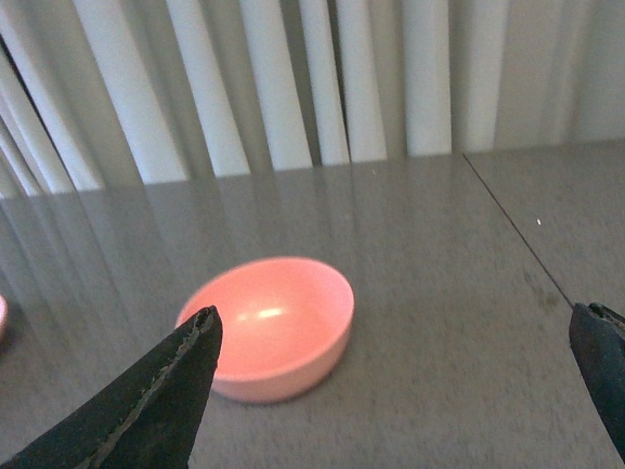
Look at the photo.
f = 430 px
Is the bowl @ <285, 308> inside 60 cm of the manipulator's finger tips?
A. No
B. Yes
B. Yes
